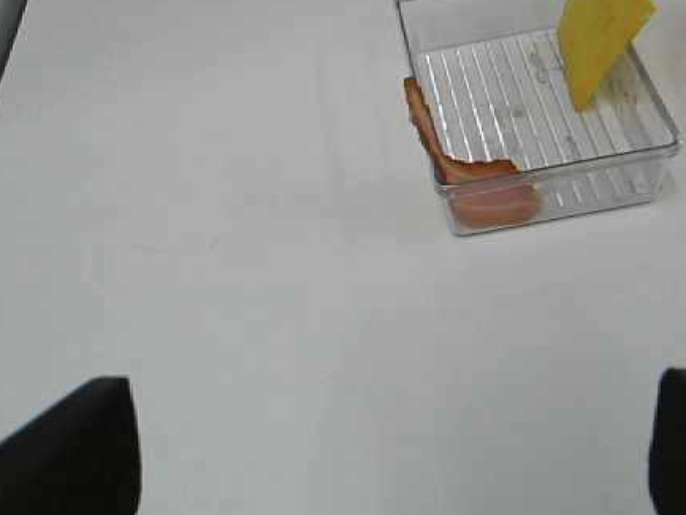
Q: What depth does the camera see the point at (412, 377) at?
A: 399 millimetres.
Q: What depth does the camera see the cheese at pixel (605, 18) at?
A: 469 millimetres.
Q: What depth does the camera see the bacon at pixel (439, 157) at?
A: 426 millimetres.
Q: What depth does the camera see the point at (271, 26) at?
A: 604 millimetres.
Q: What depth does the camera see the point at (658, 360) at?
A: 380 millimetres.
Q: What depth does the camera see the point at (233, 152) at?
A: 524 millimetres.
